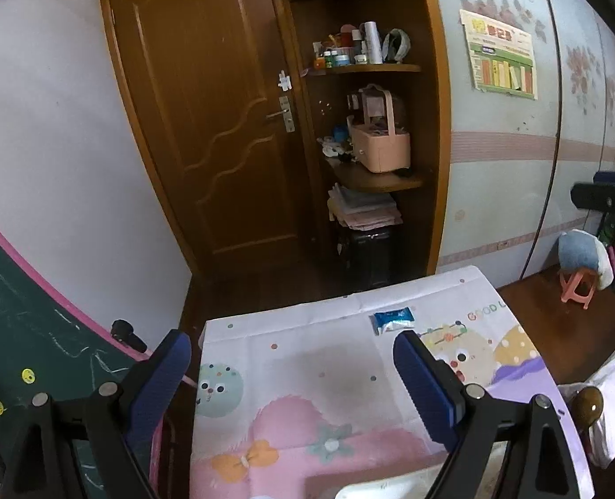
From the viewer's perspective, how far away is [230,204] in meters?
1.480

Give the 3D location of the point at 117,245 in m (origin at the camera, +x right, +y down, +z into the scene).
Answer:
(-0.780, -0.023, 0.926)

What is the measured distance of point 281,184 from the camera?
145.7 centimetres

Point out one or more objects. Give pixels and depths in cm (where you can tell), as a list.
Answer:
- cartoon cloth (291,358): 47.5 cm
- green chalkboard (25,336)
- pink stool (577,287)
- wooden door (211,114): 118.2 cm
- pink basket (381,145): 92.1 cm

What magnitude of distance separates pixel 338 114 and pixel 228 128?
1.829 ft

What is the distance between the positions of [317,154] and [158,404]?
140.6 cm

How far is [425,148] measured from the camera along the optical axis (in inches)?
33.38

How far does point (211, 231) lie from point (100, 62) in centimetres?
118.5

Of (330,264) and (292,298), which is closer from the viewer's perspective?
(292,298)

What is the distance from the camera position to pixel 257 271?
67.82 inches

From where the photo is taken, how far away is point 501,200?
0.948 metres

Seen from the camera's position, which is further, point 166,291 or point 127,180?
point 166,291

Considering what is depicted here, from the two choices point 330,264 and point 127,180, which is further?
point 330,264

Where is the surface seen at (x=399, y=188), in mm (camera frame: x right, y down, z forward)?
(334, -219, 930)

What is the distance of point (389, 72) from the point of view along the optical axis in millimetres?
857

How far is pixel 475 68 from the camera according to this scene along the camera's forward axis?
24.69 inches

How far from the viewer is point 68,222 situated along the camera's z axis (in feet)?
2.104

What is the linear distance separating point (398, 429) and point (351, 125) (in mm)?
1196
